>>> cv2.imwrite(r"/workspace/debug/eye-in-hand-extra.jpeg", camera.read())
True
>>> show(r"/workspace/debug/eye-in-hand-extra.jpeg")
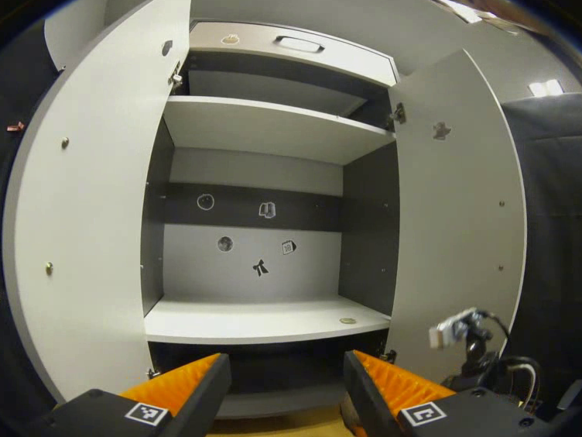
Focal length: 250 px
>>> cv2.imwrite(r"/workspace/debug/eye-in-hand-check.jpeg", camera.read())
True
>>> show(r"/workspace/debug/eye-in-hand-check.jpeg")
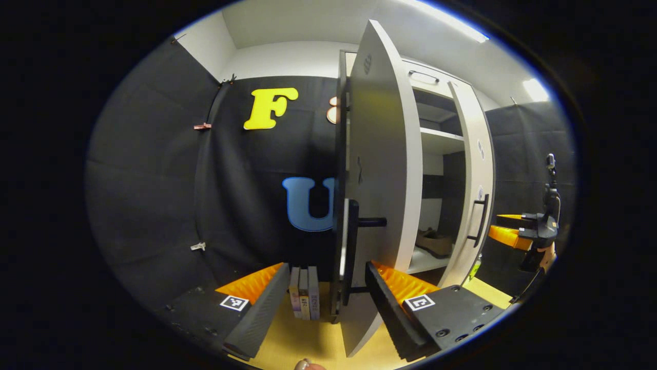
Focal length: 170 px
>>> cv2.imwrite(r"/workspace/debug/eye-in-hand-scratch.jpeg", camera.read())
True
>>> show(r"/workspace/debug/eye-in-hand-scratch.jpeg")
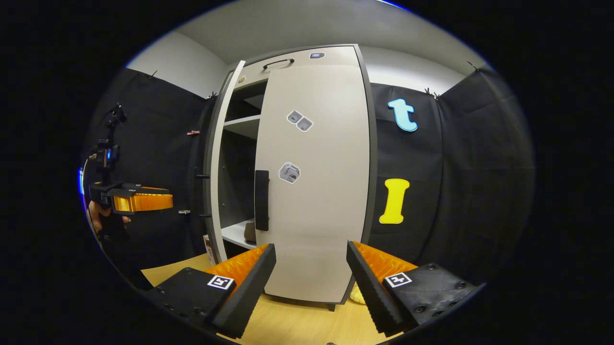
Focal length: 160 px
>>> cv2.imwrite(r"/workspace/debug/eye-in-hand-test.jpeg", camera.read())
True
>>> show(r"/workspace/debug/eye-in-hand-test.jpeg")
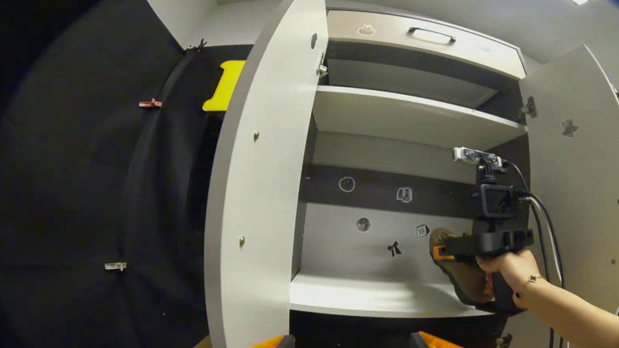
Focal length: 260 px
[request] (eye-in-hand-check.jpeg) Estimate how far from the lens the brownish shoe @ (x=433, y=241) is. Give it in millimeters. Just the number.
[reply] 471
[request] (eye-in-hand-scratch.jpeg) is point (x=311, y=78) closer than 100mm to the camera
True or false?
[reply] false
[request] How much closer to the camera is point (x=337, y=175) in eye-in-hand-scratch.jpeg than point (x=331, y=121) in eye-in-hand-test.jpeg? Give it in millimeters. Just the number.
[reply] 376
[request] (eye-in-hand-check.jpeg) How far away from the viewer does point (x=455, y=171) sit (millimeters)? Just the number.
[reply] 580
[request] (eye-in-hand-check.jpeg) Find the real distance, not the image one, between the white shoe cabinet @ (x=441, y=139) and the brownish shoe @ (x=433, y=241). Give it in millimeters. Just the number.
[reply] 406
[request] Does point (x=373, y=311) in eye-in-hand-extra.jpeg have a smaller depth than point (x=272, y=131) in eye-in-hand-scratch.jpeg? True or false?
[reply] false
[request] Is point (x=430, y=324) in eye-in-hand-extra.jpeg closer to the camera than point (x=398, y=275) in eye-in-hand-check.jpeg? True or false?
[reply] false
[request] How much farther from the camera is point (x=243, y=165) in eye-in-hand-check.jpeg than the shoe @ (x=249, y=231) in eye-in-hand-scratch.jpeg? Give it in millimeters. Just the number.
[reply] 396
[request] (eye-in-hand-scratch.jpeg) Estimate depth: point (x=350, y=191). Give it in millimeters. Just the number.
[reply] 302
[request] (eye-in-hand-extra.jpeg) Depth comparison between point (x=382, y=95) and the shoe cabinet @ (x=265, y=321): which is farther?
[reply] point (x=382, y=95)
